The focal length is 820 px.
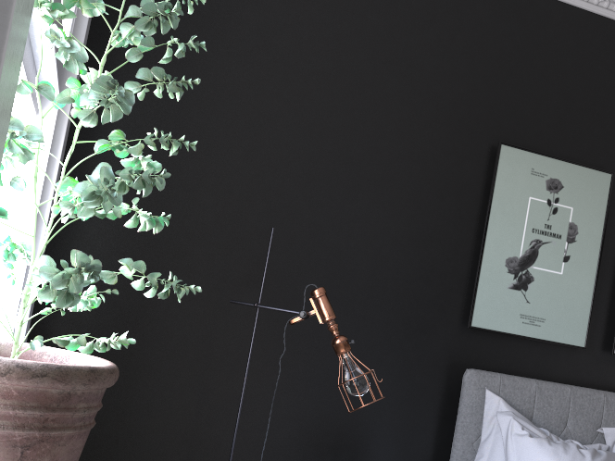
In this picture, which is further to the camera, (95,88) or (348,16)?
(348,16)

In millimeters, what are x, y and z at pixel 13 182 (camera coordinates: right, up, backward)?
(-481, 77, -1398)

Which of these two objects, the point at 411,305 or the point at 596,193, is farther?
the point at 596,193

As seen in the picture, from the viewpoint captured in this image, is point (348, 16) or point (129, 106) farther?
point (348, 16)

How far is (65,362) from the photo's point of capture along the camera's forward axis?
60.2 inches

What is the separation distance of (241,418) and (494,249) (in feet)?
5.54

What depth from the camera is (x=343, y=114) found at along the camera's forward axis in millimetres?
4461

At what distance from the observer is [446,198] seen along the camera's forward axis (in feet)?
15.1

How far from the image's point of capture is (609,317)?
483cm

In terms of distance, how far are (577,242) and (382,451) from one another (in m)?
1.68

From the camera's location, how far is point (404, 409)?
4443 millimetres

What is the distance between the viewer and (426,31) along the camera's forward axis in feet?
15.1

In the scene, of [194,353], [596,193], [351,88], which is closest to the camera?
[194,353]

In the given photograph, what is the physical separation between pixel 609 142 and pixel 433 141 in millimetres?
1164

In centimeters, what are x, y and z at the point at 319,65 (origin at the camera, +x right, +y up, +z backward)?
(7, 88, -444)

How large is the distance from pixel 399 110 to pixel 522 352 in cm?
155

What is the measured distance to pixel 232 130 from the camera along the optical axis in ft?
14.1

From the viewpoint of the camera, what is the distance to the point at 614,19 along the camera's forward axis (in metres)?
4.95

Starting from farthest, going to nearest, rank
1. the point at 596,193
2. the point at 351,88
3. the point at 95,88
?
the point at 596,193 > the point at 351,88 > the point at 95,88

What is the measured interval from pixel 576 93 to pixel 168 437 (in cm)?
305

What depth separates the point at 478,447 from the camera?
4361 mm

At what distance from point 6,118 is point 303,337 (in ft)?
11.0

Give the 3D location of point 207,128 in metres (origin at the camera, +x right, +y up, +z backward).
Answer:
(-0.50, 0.52, -4.26)
